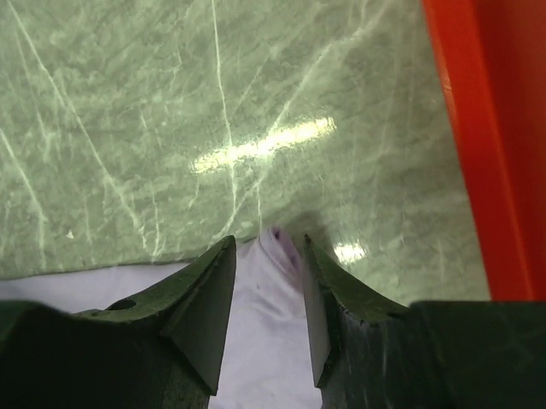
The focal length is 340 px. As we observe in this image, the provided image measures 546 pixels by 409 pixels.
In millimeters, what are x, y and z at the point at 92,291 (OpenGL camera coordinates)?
(-189, -90, -336)

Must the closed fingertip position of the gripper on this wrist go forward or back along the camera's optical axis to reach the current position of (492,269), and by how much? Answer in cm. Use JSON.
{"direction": "back", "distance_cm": 2.6}

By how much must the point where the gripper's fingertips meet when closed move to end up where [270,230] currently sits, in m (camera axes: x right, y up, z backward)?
(-0.001, -0.001, -0.084)

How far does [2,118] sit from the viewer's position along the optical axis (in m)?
0.327

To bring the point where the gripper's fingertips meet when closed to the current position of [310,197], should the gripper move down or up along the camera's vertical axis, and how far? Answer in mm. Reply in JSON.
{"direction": "up", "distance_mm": 22}

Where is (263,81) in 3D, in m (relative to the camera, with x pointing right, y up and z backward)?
(-0.011, 0.080, -0.219)

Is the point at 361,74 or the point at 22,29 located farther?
the point at 22,29

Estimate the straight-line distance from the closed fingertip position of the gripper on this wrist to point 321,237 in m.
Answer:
0.090

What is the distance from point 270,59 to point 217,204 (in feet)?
0.366

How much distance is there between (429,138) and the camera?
0.628 feet

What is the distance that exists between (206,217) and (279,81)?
4.64 inches

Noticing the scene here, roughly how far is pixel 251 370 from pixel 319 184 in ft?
0.584

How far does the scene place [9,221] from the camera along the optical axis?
0.368 meters

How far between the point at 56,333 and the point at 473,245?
0.213 meters

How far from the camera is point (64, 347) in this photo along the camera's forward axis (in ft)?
0.130

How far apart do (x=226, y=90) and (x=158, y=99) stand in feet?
0.197

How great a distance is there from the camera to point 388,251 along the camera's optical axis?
8.56 inches

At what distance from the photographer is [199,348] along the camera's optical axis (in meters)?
0.087

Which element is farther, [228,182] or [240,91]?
[228,182]

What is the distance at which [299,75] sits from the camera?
210 millimetres

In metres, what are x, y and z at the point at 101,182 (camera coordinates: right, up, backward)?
(-0.160, 0.018, -0.299)

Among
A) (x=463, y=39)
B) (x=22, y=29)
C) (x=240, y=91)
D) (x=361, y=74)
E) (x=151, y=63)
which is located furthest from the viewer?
(x=22, y=29)

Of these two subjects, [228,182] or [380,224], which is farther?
[228,182]

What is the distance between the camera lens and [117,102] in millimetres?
269

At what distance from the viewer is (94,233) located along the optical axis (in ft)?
1.048

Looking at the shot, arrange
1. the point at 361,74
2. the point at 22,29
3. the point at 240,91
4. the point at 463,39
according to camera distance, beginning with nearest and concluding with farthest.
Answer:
1. the point at 463,39
2. the point at 361,74
3. the point at 240,91
4. the point at 22,29

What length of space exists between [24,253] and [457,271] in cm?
43.0
